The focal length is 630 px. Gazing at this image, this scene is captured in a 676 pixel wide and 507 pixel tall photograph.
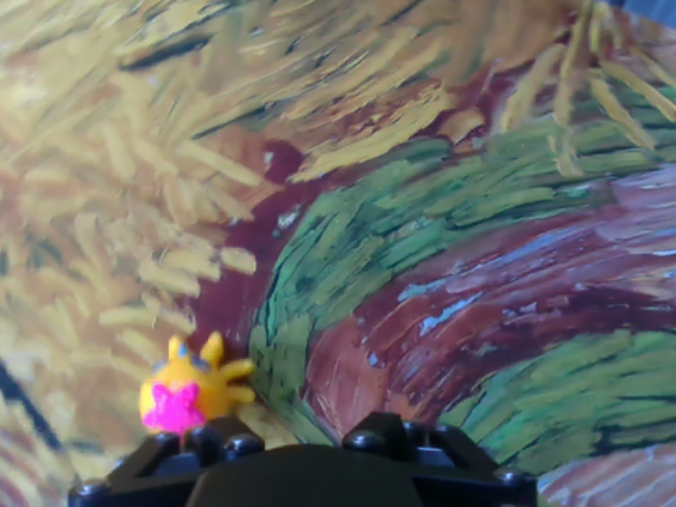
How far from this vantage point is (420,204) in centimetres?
37.9

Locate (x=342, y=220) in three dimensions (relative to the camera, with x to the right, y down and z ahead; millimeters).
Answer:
(3, -20, 380)

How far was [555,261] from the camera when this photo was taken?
0.374 metres

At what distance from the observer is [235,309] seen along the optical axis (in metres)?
0.380

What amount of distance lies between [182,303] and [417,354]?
144mm

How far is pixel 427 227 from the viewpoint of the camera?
0.378 meters

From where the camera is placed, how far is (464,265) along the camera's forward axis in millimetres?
375

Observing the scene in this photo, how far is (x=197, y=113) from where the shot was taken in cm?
38.7

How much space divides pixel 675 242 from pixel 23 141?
394 millimetres

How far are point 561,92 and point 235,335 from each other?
0.786ft

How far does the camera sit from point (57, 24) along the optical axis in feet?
1.290

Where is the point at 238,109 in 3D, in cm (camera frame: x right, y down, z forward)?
(-6.1, -8.8, 38.6)

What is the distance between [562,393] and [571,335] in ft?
0.109

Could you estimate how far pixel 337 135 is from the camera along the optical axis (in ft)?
1.256

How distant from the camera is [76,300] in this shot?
384 millimetres

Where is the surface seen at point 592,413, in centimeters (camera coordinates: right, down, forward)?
(14.4, 9.0, 36.8)

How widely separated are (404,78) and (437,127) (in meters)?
0.036

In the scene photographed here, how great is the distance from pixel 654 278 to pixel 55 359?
35.5 centimetres
